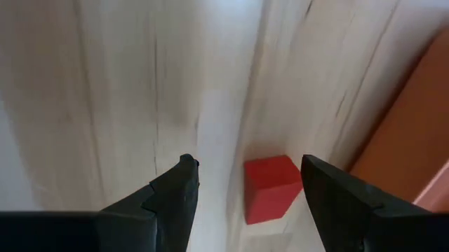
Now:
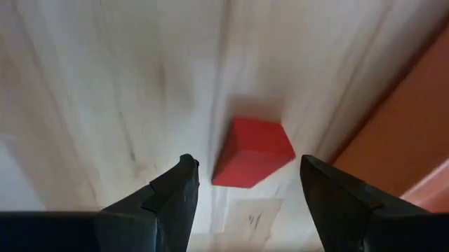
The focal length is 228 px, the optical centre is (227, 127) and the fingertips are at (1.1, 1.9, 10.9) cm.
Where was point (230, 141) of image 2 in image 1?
[250, 181]
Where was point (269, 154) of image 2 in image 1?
[282, 187]
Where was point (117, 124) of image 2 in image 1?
[152, 169]
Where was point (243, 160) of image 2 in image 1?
[261, 199]
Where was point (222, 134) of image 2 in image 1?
[242, 175]
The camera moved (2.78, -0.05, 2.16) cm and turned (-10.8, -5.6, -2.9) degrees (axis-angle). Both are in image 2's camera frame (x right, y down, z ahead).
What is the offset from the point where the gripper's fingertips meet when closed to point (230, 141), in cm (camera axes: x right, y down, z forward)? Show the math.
Match in image 1: (250, 181)
Lens distortion: small
Corrected for the turn = (250, 181) rotated by (10.8, 5.6, 2.9) degrees = (270, 139)
Shift in x = 270 - 230 = 40 px
Pixels from centre = 270 - 227 = 43 px
Depth = (focal length * move right - pixels from centre * move ahead) / shift = (228 * 2.78 - 43 * 2.16) / 40 = (633.84 - 92.88) / 40 = 540.96 / 40 = 13.5 cm
Right of the camera = (x - centre x) * depth / focal length = (230 - 227) * 13.5 / 228 = 0.2 cm
Down from the camera = (y - centre y) * depth / focal length = (141 - 127) * 13.5 / 228 = 0.8 cm
From the fingertips = (right, down, depth) - fingertips = (0.2, 0.8, 13.5) - (1.1, 1.9, 10.9) = (-0.9, -1.1, 2.6) cm
Is that point where the fingertips would close? no
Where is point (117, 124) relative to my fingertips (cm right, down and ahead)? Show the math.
Match in image 1: (152, 169)
Lens distortion: small
Corrected for the turn = (152, 169) rotated by (10.8, 5.6, 2.9) degrees = (176, 122)
Shift in x = 176 - 117 = 59 px
Pixels from centre = 176 - 227 = -51 px
Depth = (focal length * move right - pixels from centre * move ahead) / shift = (228 * 2.78 - (-51) * 2.16) / 59 = (633.84 - (-110.16)) / 59 = 744 / 59 = 12.6 cm
Right of the camera = (x - centre x) * depth / focal length = (117 - 227) * 12.6 / 228 = -6.1 cm
Down from the camera = (y - centre y) * depth / focal length = (124 - 127) * 12.6 / 228 = -0.2 cm
From the fingertips = (right, down, depth) - fingertips = (-6.1, -0.2, 12.6) - (1.1, 1.9, 10.9) = (-7.2, -2.1, 1.7) cm
Is that point where the fingertips would close? no
